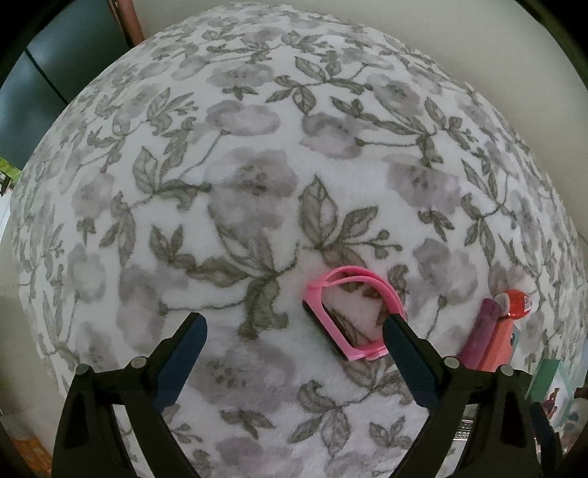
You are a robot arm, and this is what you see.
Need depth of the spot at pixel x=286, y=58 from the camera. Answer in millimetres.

approx. 192 millimetres

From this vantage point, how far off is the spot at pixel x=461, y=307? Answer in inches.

approx. 5.4 inches

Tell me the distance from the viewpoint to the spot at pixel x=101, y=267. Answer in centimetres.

approx. 13.7 centimetres

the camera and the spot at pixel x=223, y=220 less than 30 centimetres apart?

yes

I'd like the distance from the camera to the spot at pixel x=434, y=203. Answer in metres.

approx. 0.153 metres

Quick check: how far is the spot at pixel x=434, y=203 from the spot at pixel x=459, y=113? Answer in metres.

approx. 0.166 metres

